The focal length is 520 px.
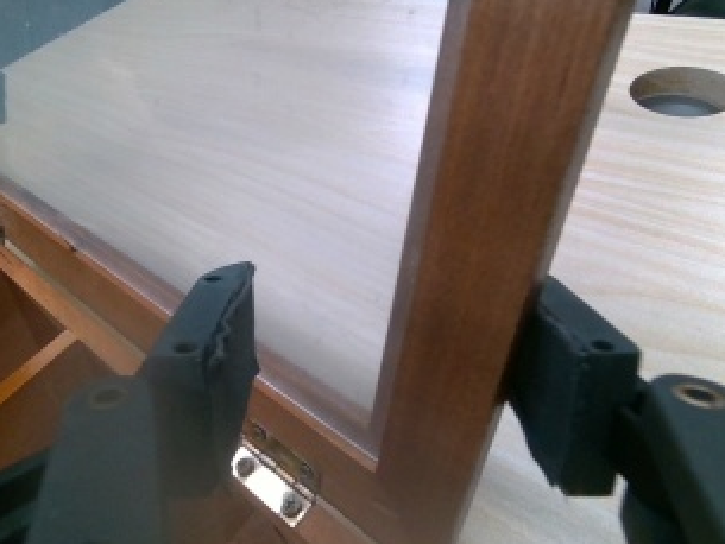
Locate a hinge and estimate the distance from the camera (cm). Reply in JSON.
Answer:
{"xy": [272, 476], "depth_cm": 10.1}

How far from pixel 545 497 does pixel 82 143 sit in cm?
18.2

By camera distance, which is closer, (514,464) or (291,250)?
(291,250)

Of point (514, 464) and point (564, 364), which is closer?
point (564, 364)

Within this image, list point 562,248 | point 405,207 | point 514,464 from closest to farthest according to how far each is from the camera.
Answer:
point 405,207
point 514,464
point 562,248

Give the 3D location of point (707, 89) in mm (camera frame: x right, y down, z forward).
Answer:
(184, -98, 288)

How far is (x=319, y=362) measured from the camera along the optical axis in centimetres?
10.0

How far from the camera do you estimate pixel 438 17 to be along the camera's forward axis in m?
0.074

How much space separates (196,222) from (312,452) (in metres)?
0.061

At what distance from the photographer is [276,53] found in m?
0.092

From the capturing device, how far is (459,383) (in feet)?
0.266

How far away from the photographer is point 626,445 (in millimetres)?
72

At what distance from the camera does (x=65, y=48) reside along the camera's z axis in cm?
15.2

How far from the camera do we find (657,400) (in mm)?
67

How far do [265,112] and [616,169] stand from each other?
208 millimetres

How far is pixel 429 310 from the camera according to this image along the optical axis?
0.081 metres

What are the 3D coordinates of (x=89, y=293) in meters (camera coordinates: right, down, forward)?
(-0.091, 0.007, 0.166)

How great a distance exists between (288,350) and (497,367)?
0.148ft
